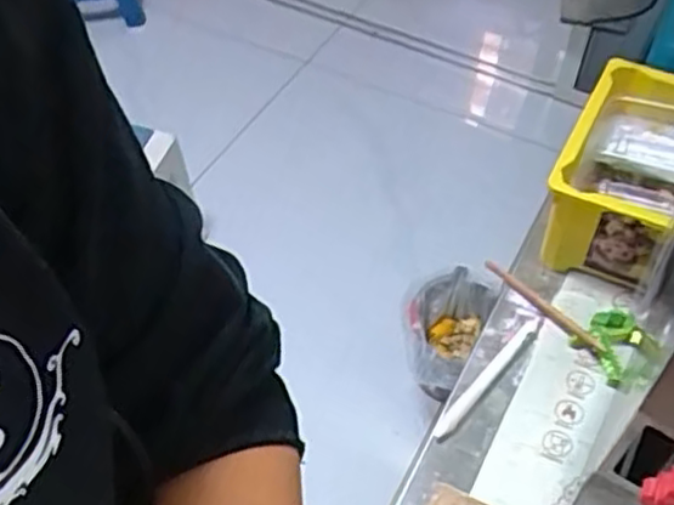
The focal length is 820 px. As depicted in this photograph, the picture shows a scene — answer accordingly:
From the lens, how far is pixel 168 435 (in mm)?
315

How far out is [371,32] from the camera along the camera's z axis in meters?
2.00

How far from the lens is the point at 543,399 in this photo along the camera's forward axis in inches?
24.96

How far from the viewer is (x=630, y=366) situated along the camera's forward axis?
25.57 inches

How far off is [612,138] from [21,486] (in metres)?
0.65

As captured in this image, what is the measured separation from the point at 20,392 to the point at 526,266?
571mm

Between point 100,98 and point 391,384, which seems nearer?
point 100,98

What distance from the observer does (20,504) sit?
0.727ft

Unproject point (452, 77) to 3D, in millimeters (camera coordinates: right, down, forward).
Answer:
(282, -427, 1988)

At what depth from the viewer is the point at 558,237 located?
69.4cm

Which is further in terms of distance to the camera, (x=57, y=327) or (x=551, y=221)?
(x=551, y=221)

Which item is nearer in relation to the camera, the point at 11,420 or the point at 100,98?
the point at 11,420

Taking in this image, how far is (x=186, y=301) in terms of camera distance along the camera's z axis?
0.32m

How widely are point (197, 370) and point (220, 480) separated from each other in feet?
0.14

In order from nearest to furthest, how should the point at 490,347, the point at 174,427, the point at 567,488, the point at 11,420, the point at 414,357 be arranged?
the point at 11,420 → the point at 174,427 → the point at 567,488 → the point at 490,347 → the point at 414,357

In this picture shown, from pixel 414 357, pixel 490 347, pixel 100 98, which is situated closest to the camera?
pixel 100 98

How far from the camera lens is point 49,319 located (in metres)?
0.23

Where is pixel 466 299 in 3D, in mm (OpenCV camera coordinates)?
(233, 84, 1449)

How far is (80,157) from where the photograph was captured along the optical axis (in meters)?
0.26

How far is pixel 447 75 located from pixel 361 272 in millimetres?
533

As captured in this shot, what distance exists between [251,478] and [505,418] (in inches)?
13.83

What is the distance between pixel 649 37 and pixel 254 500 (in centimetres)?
178.9

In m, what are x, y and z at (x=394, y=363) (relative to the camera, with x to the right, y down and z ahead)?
(0.101, 0.195, 1.425)
